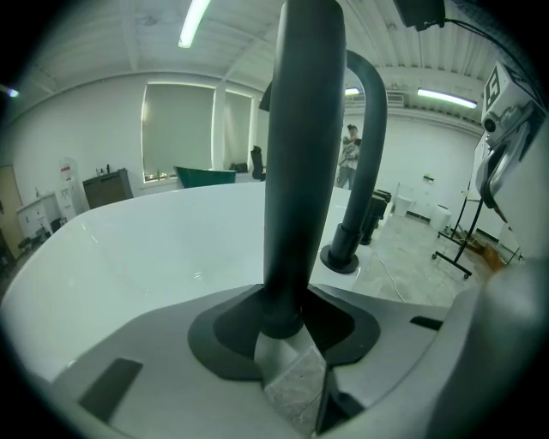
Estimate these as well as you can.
farther from camera: the spot at pixel (365, 231) or the spot at pixel (168, 159)?
(A) the spot at pixel (365, 231)
(B) the spot at pixel (168, 159)
(B)

Let me know whether the spot at pixel (276, 235) is farther from the camera than 13 cm.
(A) No
(B) Yes
(A)

Could you estimate how far the spot at pixel (349, 237) is from the camera?
(A) 15.5 cm
(B) 2.5 cm
(C) 8.4 cm
(D) 4.6 cm
(A)

Does the spot at pixel (241, 207) appear closer to the camera than the spot at pixel (355, 120) in this picture?
(A) No
(B) Yes
(B)

Compute the depth of the spot at pixel (344, 244) in camera coordinates.
(A) 16.1 cm
(B) 8.2 cm
(A)

How far is the spot at pixel (355, 120) away from the spot at pixel (276, 235)?
(A) 467.1 cm
(B) 3639.4 cm
(C) 1835.8 cm
(D) 926.0 cm
(A)

The spot at pixel (241, 207) and the spot at pixel (168, 159): distance?
(A) 575.6 cm
(B) 282.2 cm
(B)

